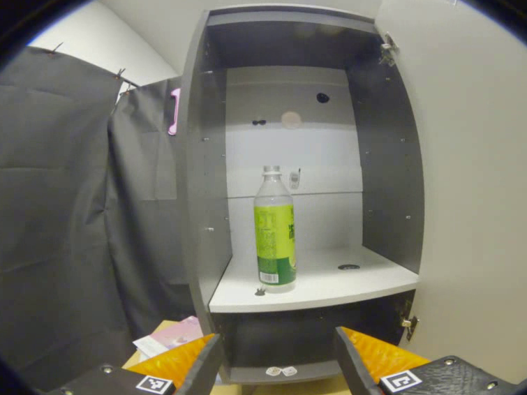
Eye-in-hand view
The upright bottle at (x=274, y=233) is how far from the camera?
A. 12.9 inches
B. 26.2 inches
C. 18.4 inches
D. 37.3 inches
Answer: A. 12.9 inches
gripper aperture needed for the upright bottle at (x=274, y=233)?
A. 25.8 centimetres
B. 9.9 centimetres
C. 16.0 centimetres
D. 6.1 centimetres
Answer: D. 6.1 centimetres
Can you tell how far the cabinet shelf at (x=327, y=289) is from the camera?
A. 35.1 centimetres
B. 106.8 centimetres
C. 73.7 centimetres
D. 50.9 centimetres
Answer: A. 35.1 centimetres
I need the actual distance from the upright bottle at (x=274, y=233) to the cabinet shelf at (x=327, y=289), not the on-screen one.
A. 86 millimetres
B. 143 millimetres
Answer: B. 143 millimetres
